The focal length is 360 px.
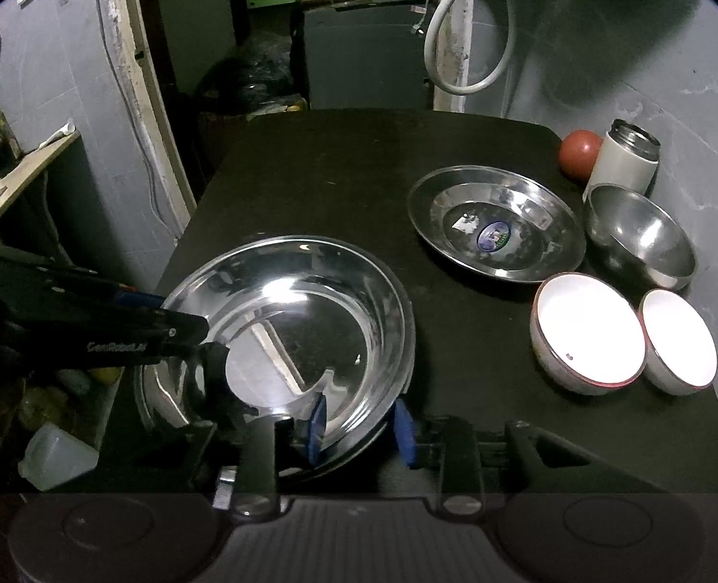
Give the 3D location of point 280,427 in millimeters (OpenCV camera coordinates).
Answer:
(-21, 36, 90)

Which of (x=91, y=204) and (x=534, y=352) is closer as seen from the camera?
(x=534, y=352)

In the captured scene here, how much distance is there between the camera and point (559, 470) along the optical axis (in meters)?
0.059

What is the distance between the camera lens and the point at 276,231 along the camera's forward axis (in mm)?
303

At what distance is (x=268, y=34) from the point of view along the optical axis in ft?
4.736

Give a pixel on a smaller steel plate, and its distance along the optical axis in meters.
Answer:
(496,223), 0.306 meters

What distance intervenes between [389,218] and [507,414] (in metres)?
0.193

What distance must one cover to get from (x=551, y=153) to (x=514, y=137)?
0.059 metres

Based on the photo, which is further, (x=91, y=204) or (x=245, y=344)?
(x=91, y=204)

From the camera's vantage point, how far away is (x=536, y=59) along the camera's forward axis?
1.594 feet

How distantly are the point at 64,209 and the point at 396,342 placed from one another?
3.933ft

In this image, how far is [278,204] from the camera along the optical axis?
1.084 ft

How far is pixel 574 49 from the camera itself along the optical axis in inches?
14.21

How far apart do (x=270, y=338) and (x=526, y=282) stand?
17.6 centimetres

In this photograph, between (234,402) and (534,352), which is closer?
(234,402)

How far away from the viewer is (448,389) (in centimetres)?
20.3

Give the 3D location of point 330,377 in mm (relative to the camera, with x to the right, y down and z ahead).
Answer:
(-15, 45, 185)

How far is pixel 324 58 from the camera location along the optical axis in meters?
0.911
